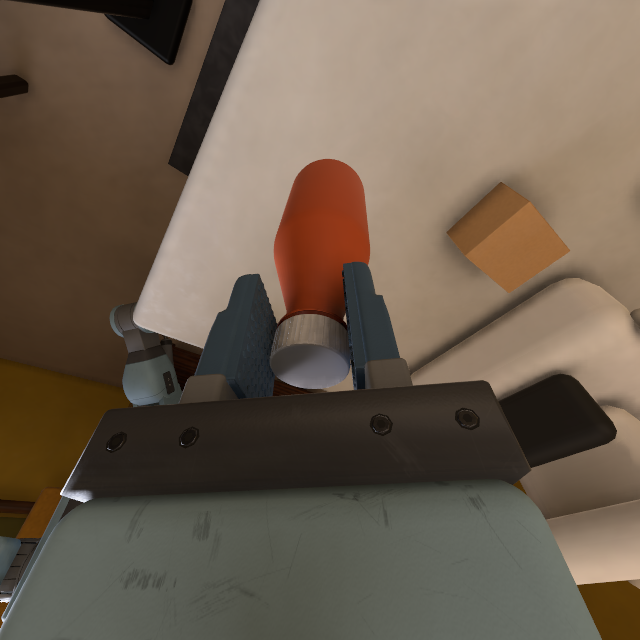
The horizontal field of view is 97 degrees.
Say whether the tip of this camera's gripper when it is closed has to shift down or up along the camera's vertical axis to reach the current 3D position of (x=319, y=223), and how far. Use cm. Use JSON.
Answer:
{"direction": "up", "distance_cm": 4.2}

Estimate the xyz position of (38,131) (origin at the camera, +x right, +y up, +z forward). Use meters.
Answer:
(-1.017, 0.681, 1.023)

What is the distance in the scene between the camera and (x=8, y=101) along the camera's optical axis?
3.151 feet

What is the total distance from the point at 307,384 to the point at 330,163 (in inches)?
6.36

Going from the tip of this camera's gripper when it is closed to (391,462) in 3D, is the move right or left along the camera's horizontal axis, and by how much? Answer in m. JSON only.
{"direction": "right", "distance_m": 0.020}

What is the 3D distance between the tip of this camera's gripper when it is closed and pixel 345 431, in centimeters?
7.8

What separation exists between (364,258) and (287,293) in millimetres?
51

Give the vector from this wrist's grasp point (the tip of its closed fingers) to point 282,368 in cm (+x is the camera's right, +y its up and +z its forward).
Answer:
(-1.0, -2.9, -1.2)

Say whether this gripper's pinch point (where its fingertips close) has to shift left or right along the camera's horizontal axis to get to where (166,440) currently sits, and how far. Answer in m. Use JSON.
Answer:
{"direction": "left", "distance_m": 0.029}

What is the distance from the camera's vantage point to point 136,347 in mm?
1055

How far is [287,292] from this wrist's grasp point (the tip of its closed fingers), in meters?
0.015

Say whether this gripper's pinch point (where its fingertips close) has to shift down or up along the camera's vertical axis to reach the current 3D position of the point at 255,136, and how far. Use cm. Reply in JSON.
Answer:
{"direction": "up", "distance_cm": 27.4}

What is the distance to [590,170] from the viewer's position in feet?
1.667

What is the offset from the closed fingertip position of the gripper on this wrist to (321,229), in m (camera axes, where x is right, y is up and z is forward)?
(0.006, 0.038, 0.016)

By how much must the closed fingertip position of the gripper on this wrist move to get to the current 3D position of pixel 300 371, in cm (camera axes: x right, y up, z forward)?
(-0.3, -3.1, -1.1)

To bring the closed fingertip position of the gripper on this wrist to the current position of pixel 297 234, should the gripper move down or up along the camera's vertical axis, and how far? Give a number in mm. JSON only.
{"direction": "up", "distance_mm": 36}

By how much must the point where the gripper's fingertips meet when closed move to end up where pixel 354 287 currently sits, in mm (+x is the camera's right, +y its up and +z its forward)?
(18, 3, -27)

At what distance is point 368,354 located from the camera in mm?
81

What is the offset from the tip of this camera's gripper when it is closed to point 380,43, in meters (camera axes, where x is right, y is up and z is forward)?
(0.085, 0.355, 0.242)

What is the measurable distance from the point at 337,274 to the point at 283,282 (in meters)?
0.029
